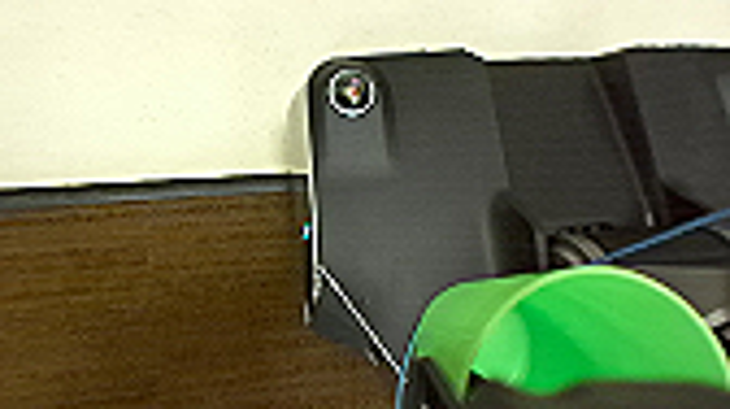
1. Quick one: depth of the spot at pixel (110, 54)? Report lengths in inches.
28 in.
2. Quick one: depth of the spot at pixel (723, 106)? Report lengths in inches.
20 in.
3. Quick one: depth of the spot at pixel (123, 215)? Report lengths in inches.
27 in.
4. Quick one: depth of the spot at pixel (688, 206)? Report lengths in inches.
18 in.
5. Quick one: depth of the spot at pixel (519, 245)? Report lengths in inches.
16 in.
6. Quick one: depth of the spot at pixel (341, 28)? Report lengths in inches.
29 in.
